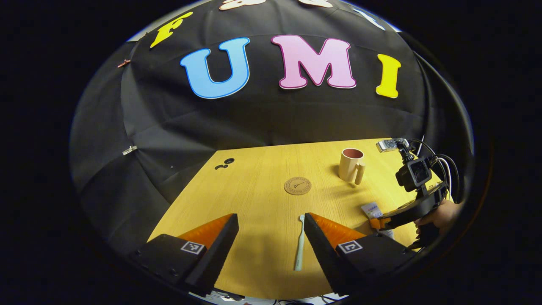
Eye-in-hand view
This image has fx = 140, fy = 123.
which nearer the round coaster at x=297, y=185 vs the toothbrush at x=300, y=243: the toothbrush
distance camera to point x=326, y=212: 30.0cm
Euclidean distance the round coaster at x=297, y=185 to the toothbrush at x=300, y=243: 21.4cm
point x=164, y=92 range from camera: 45.6cm
